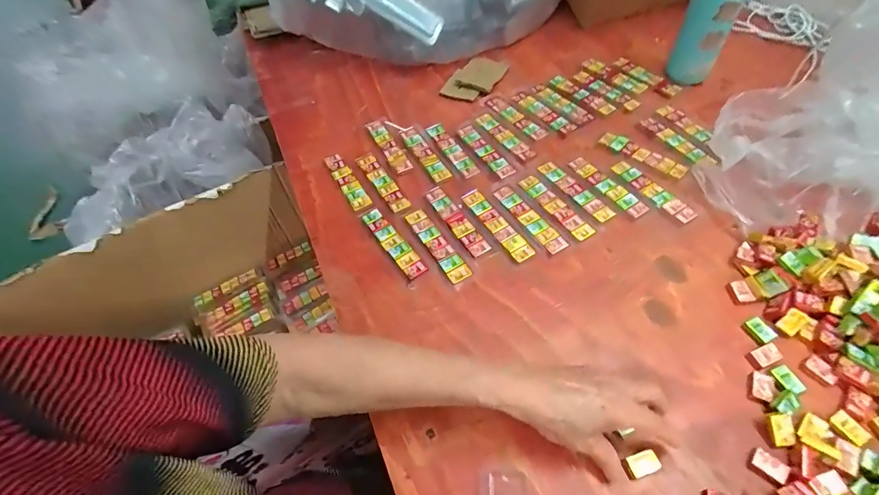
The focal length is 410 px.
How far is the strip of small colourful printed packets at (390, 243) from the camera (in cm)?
50.0
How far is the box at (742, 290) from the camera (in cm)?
43.1
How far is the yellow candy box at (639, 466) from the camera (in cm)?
34.8
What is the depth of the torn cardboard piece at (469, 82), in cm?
68.4
